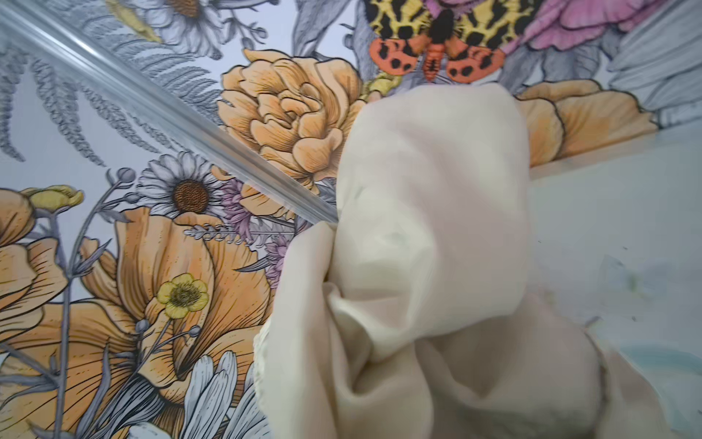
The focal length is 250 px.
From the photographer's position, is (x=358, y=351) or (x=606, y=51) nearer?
(x=358, y=351)

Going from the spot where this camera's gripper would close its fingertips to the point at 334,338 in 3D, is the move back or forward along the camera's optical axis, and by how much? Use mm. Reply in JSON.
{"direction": "back", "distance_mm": 18}

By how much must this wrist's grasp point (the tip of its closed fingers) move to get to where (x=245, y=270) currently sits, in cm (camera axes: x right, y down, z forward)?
(-17.0, 4.5, 33.9)

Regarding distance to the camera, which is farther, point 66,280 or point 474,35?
point 66,280

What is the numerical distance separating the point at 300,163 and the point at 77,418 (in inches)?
16.15

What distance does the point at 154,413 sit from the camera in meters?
0.312

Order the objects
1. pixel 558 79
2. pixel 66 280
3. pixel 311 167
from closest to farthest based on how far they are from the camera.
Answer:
pixel 558 79, pixel 66 280, pixel 311 167

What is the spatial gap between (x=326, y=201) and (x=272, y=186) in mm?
126

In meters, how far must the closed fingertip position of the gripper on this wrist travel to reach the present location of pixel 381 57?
0.282

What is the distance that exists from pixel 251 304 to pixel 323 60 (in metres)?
0.371

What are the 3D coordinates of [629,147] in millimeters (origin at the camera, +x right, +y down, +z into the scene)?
(324, -67, 278)

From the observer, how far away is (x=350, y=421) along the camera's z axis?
63 mm

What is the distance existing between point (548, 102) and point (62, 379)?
606 millimetres

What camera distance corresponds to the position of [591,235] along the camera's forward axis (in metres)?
0.262

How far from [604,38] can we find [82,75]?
588 millimetres

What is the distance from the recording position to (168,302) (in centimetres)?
34.5

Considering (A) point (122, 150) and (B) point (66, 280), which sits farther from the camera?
(A) point (122, 150)

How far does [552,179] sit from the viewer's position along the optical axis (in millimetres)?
313

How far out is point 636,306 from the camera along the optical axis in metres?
0.220

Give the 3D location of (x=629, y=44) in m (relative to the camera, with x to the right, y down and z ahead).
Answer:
(0.256, -0.139, 0.219)

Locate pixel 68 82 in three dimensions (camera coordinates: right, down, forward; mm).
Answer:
(-356, -157, 318)

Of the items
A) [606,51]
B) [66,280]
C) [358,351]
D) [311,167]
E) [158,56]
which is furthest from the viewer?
[311,167]

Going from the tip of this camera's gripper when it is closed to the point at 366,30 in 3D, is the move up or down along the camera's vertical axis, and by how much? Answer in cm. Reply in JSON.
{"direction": "up", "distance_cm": 22.6}

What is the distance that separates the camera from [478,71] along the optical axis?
266mm

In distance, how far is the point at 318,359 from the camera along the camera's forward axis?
72mm

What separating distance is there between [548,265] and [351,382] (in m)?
0.309

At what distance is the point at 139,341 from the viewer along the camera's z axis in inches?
12.41
